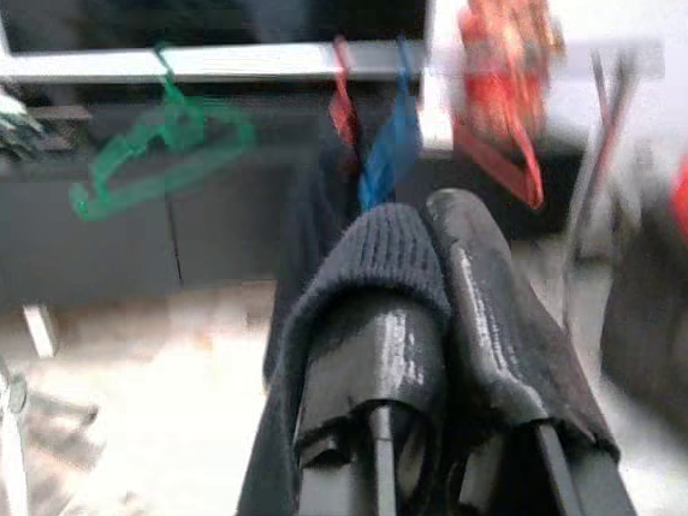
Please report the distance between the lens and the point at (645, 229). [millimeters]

1045 mm

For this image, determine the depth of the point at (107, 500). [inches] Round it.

39 in

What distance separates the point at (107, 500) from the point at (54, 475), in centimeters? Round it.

14 cm

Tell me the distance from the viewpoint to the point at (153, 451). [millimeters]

1078 mm

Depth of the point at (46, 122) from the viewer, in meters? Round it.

1.21 m

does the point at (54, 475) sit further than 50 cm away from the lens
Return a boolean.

true

